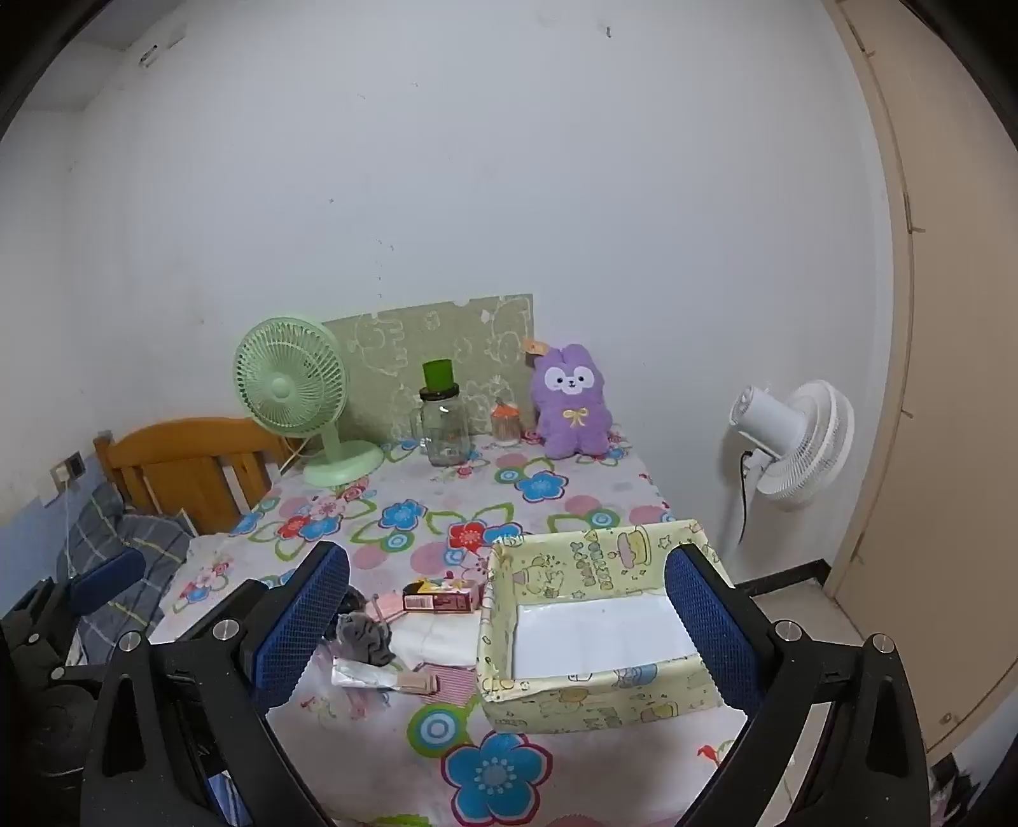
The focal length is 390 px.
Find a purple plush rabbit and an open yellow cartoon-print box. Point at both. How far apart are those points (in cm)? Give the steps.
Purple plush rabbit: pixel (573, 404), depth ≈ 68.2 cm
Open yellow cartoon-print box: pixel (573, 694), depth ≈ 20.8 cm
Gap in the image plane ≈ 23.2 cm
Depth gap = 68.2 - 20.8 = 47.4 cm
Straight-line distance = √(gap in the image plane² + depth gap²) = √(23.2² + 47.4²) = 52.8 cm
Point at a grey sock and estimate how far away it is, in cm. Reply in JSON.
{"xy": [363, 637], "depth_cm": 30.7}
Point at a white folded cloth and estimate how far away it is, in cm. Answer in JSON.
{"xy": [433, 637], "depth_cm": 32.7}
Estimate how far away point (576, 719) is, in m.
0.228
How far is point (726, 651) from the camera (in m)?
0.071
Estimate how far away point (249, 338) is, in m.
0.528
